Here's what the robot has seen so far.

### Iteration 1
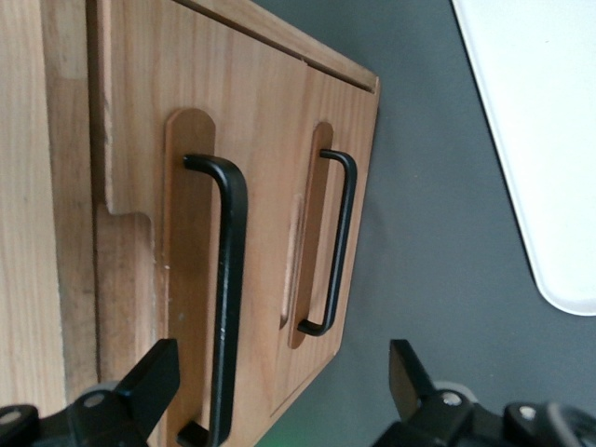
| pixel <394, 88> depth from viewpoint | 396 mm |

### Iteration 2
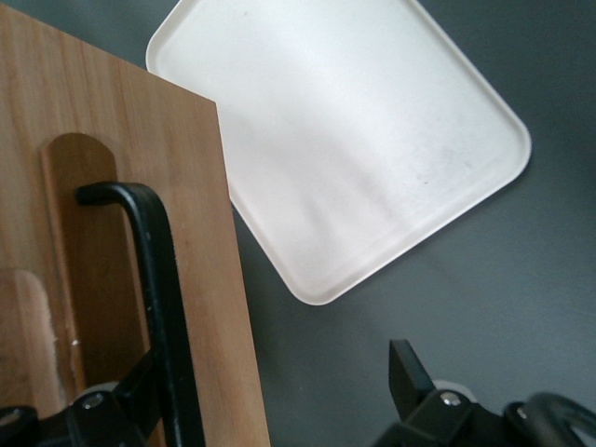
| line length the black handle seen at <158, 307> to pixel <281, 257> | 289 mm |
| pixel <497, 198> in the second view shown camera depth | 324 mm |
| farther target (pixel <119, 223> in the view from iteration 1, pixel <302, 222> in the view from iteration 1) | pixel <302, 222> in the view from iteration 1 |
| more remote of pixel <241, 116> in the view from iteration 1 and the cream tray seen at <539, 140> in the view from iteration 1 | the cream tray seen at <539, 140> in the view from iteration 1 |
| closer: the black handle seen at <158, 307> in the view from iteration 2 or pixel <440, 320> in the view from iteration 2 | the black handle seen at <158, 307> in the view from iteration 2 |
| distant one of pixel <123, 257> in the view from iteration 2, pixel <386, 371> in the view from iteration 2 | pixel <386, 371> in the view from iteration 2 |
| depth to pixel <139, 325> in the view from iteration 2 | 152 mm |
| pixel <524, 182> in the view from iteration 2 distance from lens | 314 mm |
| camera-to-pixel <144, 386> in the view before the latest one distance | 111 mm |
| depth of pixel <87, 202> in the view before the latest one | 139 mm |
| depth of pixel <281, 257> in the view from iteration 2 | 407 mm |
